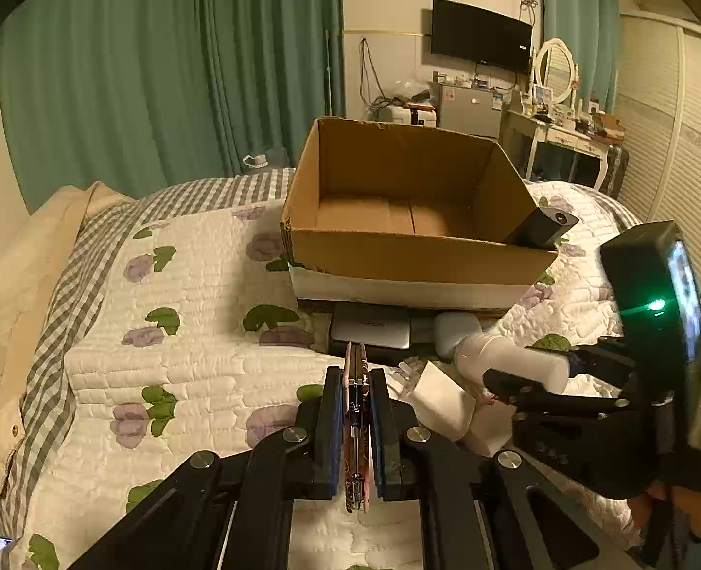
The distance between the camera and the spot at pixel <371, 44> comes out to 1483 mm.
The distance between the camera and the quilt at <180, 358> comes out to 205 mm.
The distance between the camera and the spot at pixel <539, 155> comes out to 1758 mm.
